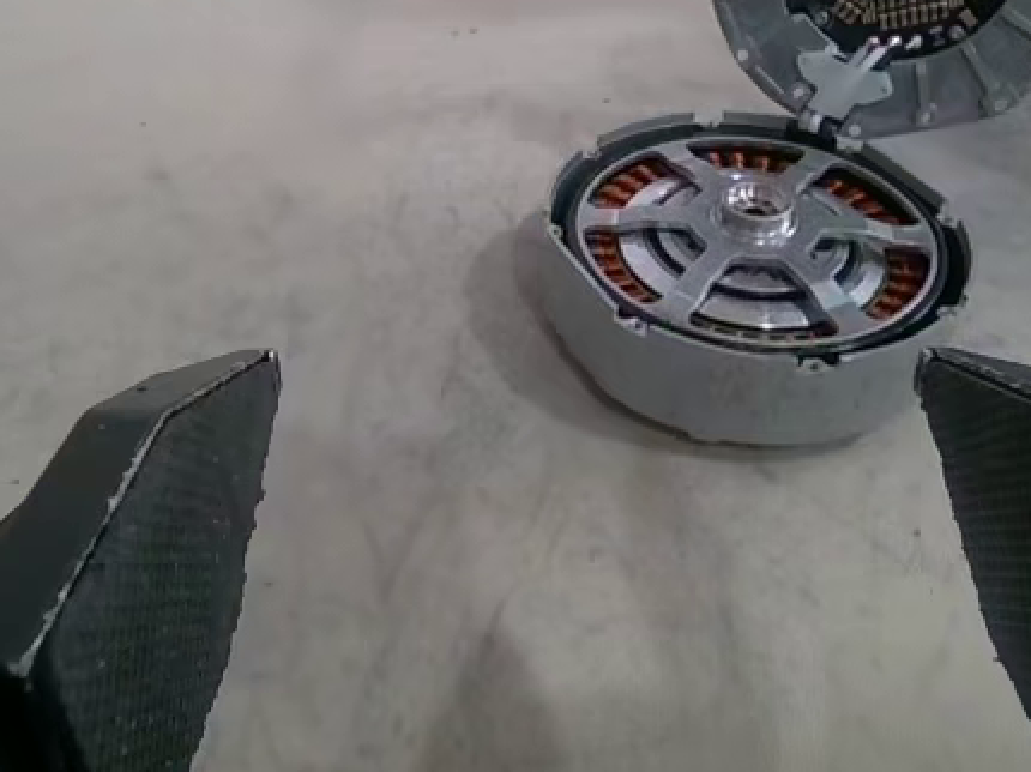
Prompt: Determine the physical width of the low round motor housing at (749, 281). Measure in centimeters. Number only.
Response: 8.2

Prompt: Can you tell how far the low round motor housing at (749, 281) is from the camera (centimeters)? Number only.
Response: 18.9

